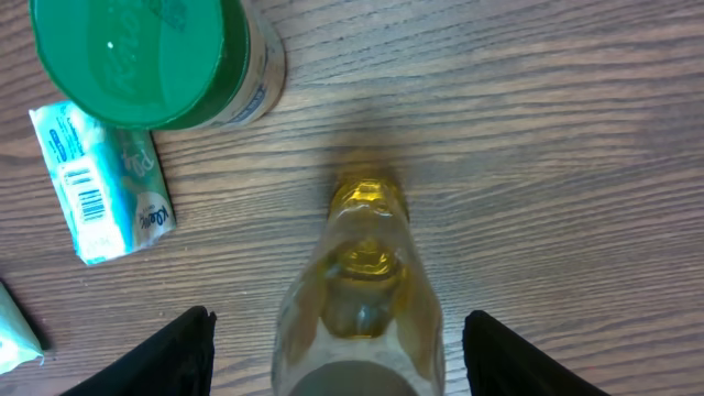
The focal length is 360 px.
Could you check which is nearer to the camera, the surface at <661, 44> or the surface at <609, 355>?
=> surface at <661, 44>
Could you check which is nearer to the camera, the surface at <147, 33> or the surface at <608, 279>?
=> surface at <147, 33>
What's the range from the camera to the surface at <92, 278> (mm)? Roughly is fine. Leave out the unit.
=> 229
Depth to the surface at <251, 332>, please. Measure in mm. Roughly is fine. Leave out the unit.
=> 229
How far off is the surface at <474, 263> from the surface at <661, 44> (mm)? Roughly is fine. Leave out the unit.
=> 147
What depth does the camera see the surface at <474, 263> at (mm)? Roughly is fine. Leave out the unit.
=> 209
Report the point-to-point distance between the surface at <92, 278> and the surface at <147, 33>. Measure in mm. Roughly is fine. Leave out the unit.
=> 187
